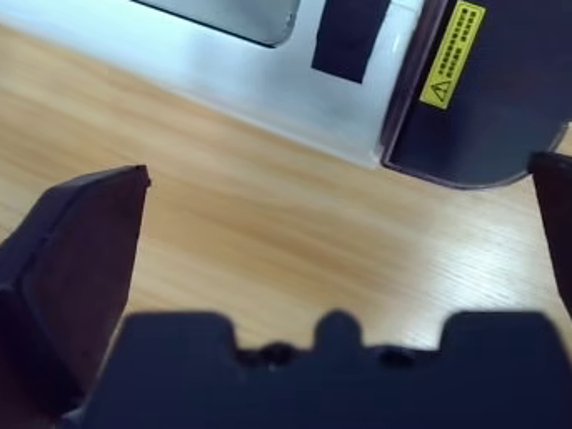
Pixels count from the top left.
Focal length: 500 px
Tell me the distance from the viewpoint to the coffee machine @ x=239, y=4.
17.4 centimeters.
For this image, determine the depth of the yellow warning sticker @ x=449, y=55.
20.7 centimeters.
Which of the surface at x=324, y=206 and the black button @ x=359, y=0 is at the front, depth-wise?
The black button @ x=359, y=0.
